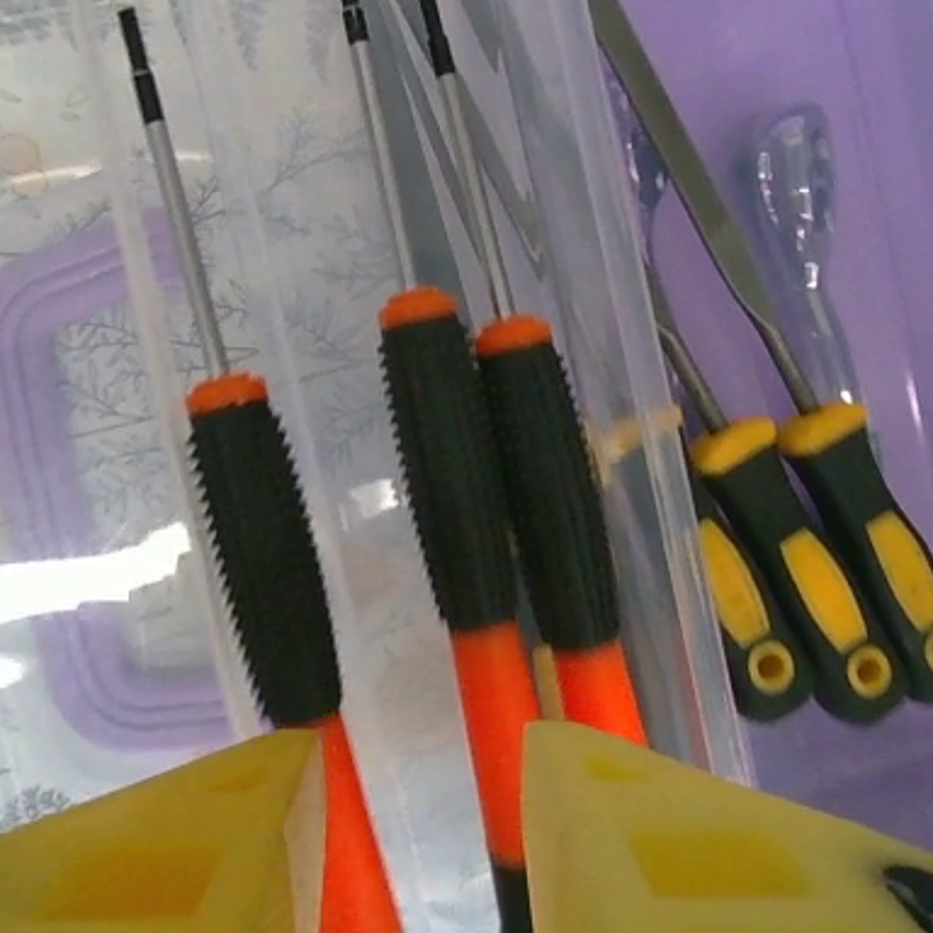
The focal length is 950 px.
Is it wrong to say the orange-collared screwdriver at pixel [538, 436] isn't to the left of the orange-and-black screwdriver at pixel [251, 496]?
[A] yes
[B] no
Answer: [B] no
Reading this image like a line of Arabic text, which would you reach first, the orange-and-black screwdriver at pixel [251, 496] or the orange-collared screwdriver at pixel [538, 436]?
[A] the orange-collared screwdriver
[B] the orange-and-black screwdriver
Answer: [A] the orange-collared screwdriver
